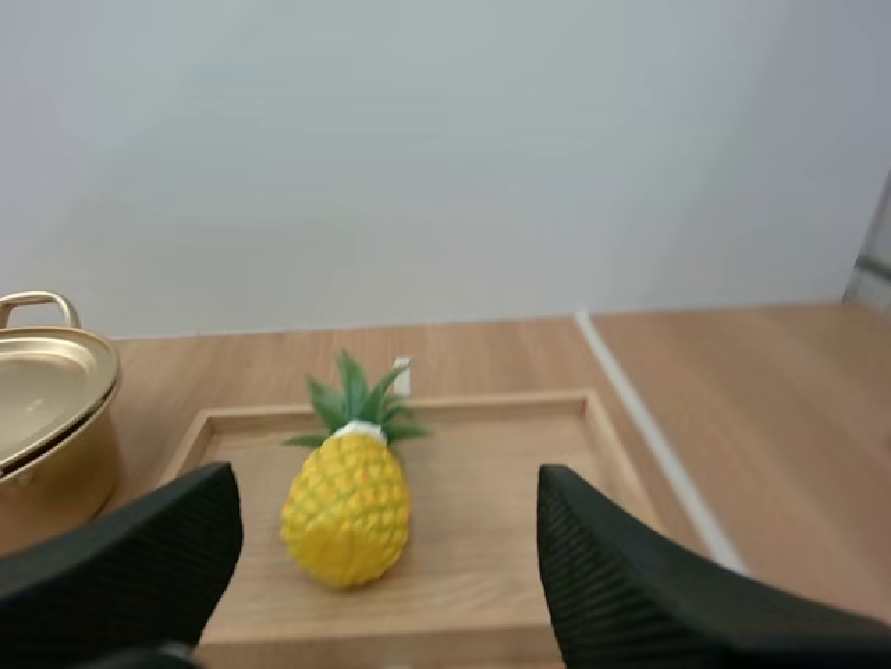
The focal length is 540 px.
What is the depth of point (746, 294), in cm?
49.8
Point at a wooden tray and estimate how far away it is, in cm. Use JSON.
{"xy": [462, 598], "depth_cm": 24.4}
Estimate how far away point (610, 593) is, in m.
0.075
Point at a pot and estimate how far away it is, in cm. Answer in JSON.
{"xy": [60, 372], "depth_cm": 30.9}
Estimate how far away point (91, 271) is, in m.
0.449
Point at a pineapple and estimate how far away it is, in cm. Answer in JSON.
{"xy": [344, 514], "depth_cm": 22.2}
